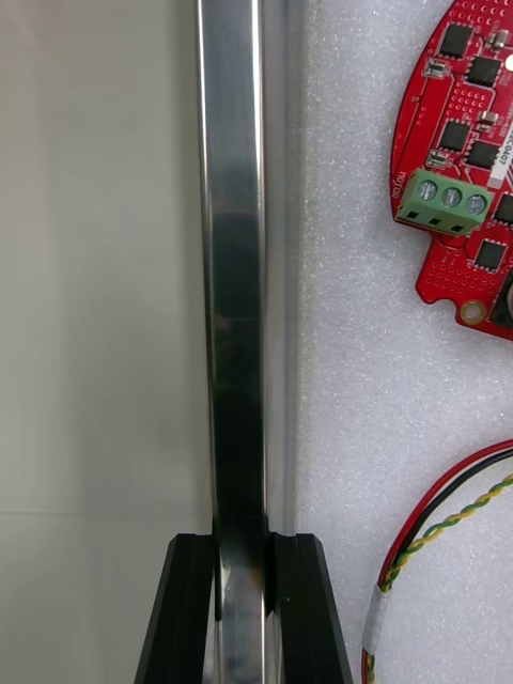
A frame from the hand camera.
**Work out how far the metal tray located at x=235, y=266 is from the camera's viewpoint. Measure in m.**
0.080

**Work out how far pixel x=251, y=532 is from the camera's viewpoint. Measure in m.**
0.093

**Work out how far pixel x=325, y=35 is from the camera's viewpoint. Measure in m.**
0.093

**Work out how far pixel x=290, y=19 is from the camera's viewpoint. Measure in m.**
0.094

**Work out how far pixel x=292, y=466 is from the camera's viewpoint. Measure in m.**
0.118

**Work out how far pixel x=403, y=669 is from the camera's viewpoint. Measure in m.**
0.131

